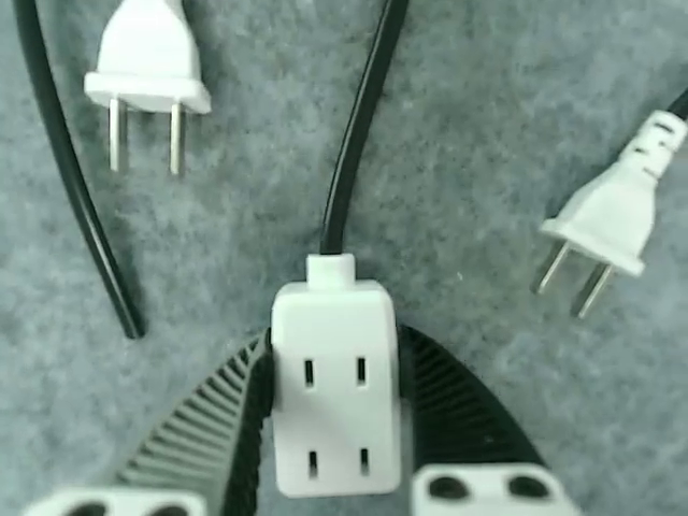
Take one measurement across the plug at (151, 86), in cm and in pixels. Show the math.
Actual size ~ 2.2 cm
Endpoints: (94, 102), (200, 74)
Size in the image = sqrt((200 - 94)**2 + (102 - 74)**2) = 110 px
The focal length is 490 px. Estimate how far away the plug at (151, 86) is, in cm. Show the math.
Distance = focal length * actual size / size in the image = 490 * 2.2 / 110 = 9.8 cm
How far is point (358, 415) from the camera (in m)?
0.11
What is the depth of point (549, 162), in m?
0.11
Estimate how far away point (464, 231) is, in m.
0.12
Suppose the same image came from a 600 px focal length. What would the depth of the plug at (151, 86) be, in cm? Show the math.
Distance = focal length * actual size / size in the image = 600 * 2.2 / 110 = 12.0 cm
